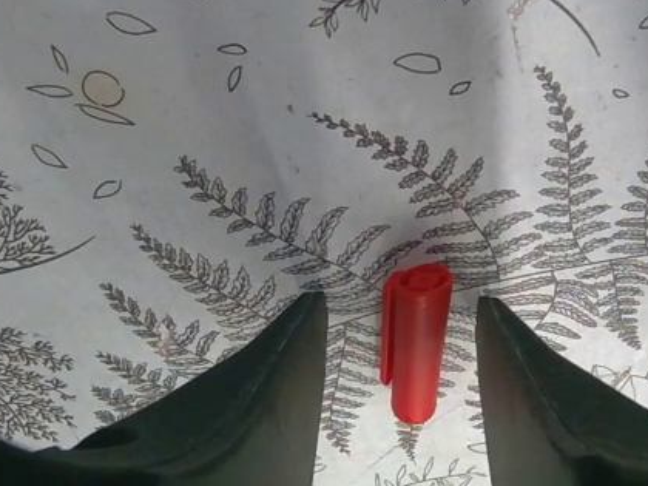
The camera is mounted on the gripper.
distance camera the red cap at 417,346 approx. 5.8 inches
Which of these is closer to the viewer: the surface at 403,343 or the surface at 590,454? the surface at 590,454
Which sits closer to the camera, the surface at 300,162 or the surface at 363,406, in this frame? the surface at 300,162
